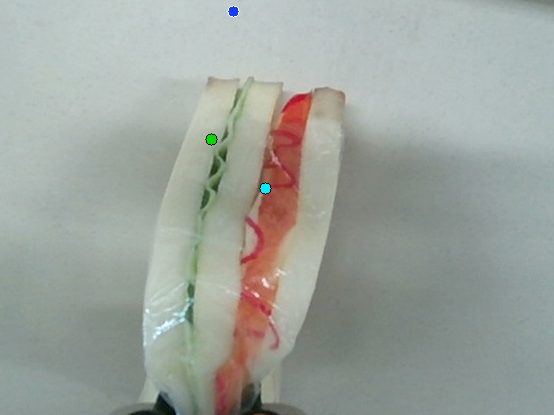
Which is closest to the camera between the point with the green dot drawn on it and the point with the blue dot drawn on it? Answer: the point with the green dot drawn on it
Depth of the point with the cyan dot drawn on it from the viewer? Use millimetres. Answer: around 144 mm
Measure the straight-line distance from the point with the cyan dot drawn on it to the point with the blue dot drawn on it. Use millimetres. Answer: around 85 mm
